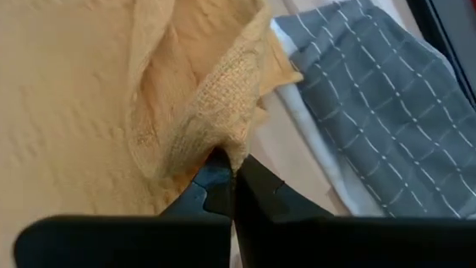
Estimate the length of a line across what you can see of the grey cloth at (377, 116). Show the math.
Actual size: about 17.1 cm
Endpoints: (312, 153), (454, 74)
Size in the image = sqrt((454 - 312)^2 + (153 - 74)^2) = 162 px
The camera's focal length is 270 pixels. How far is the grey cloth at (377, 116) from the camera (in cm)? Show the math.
Distance from the camera = focal length * actual size / size in the image = 270 * 17.1 / 162 = 28.5 cm
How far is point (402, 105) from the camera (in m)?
0.28
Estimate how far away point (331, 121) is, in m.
0.26
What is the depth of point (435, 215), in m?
0.27
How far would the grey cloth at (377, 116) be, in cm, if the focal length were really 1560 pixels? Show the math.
Distance from the camera = focal length * actual size / size in the image = 1560 * 17.1 / 162 = 164.7 cm
